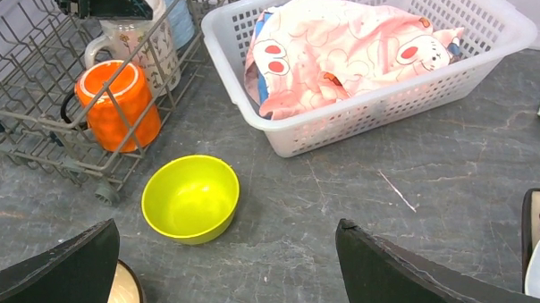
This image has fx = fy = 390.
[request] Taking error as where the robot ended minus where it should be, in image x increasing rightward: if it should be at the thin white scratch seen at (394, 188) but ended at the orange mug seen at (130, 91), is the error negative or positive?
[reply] Negative.
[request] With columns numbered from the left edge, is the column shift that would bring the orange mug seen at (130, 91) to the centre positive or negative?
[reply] Positive.
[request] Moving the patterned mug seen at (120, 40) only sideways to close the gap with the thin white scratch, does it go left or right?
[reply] Right.
